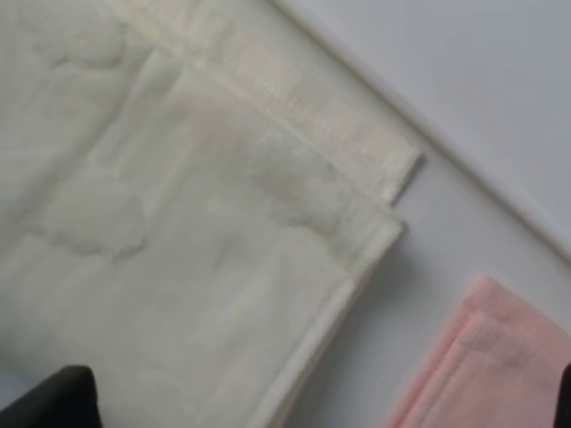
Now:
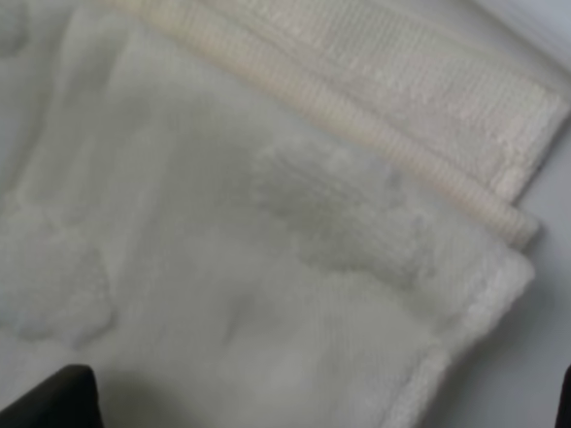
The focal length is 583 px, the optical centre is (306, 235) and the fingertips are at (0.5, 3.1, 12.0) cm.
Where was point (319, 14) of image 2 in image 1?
[286, 82]
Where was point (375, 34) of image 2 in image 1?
[316, 98]
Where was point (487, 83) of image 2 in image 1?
[377, 133]
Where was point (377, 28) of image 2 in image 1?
[317, 95]
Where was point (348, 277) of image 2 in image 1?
[297, 230]
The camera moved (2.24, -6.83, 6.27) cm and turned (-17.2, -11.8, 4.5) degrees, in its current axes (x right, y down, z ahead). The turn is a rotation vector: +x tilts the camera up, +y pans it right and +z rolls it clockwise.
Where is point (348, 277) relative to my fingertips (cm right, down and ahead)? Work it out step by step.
Match in image 1: (297, 230)
Lens distortion: small
Corrected for the turn = (297, 230) rotated by (17.2, 11.8, -4.5) degrees = (414, 43)
Shift in y = 43 - 277 = -234 px
Pixels from centre = 43 - 235 = -192 px
Depth = (focal length * move down - pixels from centre * move ahead) / shift = (583 * (-6.83) - (-192) * 6.27) / (-234) = (-3981.89 - (-1203.84)) / (-234) = -2778.05 / (-234) = 11.9 cm
Right of the camera = (x - centre x) * depth / focal length = (348 - 306) * 11.9 / 583 = 0.9 cm
Down from the camera = (y - centre y) * depth / focal length = (277 - 235) * 11.9 / 583 = 0.9 cm
From the fingertips = (right, down, depth) - fingertips = (0.9, 0.9, 11.9) - (0.5, 3.1, 12.0) = (0.4, -2.2, -0.1) cm
Between the fingers? no
